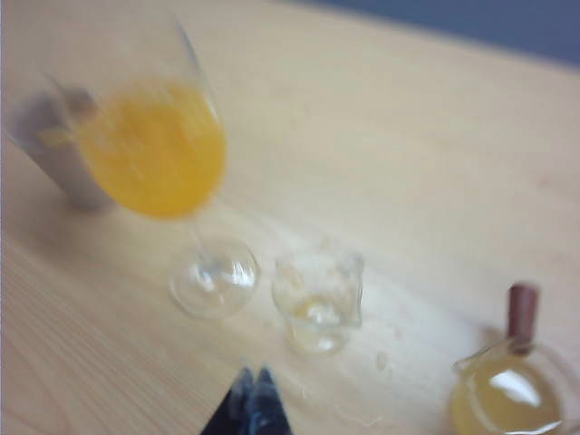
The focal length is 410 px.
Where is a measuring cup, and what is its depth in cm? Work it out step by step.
Pixel: (317, 294)
Opposite edges: (315, 353), (318, 249)
Span in the image = sqrt((318 - 315)**2 + (353 - 249)**2) = 104 px
True span ~ 8.9 cm
Distance = focal length * true span / span in the image = 410 * 8.9 / 104 = 35.1 cm
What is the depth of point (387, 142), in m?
0.437
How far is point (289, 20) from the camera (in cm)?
60.3
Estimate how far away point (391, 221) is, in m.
0.376
